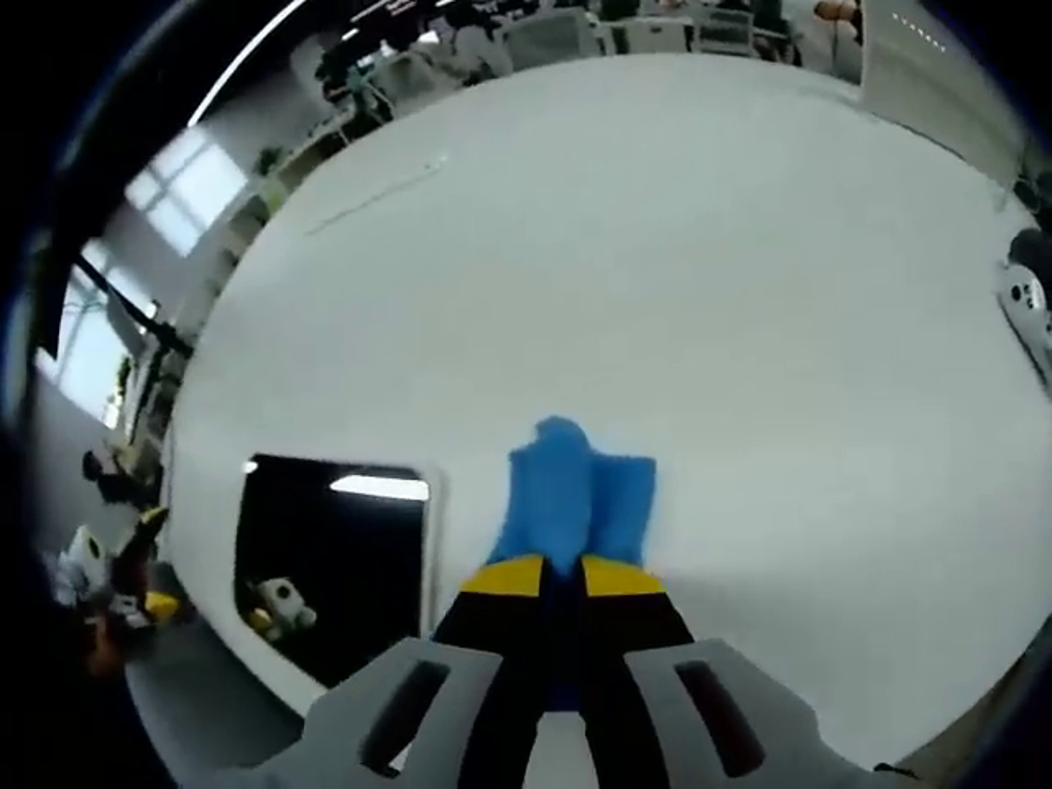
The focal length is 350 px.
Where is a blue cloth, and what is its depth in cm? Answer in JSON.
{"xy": [579, 500], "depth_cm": 11.1}
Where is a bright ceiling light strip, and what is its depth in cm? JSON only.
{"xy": [370, 485], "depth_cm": 18.4}
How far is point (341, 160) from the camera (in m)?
0.673
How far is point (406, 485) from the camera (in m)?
0.176
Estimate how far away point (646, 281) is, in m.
0.197
